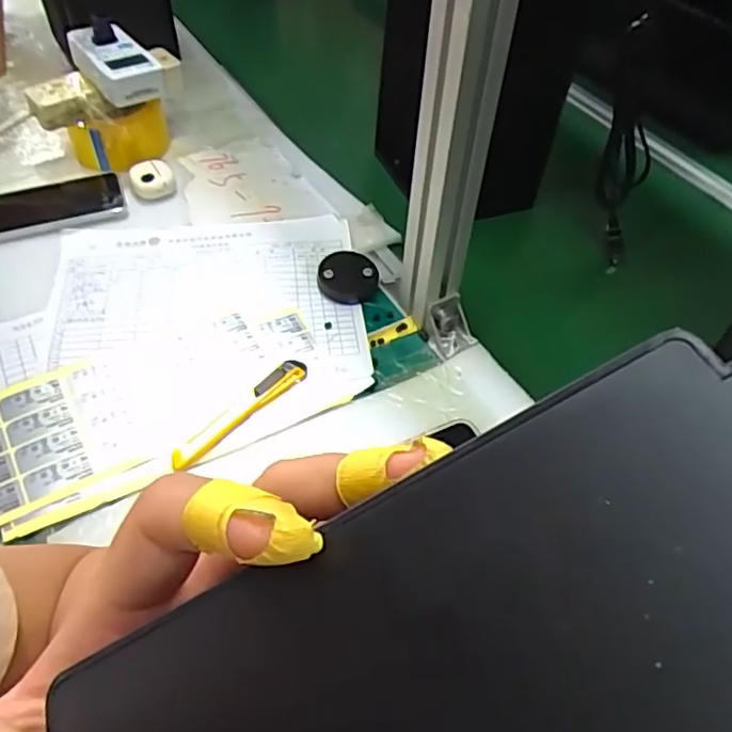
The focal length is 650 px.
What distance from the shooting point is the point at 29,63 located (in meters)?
0.91

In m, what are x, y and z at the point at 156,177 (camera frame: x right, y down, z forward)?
(-0.232, -0.208, 0.723)

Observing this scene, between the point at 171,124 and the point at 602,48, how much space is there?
54.0 centimetres

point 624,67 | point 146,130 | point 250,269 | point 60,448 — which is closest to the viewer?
point 60,448

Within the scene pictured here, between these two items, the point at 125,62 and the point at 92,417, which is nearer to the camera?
the point at 92,417

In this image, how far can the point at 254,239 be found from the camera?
682 millimetres

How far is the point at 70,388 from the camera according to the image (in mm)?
559

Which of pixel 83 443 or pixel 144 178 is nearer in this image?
pixel 83 443

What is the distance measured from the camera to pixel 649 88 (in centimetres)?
87.3

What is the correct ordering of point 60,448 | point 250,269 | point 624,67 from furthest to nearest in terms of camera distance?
1. point 624,67
2. point 250,269
3. point 60,448

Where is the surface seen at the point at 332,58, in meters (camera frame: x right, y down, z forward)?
(-0.072, -0.657, 1.396)

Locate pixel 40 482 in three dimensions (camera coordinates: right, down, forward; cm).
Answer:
(-25.2, 9.0, 50.6)

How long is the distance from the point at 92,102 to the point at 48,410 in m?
0.38

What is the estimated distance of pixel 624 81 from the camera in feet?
2.82

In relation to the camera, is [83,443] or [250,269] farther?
[250,269]

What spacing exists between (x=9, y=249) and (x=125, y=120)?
195mm

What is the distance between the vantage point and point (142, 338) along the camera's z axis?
1.973 ft

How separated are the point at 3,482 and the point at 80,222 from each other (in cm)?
30.9

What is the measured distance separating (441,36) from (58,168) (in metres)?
0.53

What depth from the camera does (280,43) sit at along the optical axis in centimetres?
135.4

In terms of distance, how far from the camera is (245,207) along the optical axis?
727 mm

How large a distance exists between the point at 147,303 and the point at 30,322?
0.10 m

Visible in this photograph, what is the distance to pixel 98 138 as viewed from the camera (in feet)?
2.43
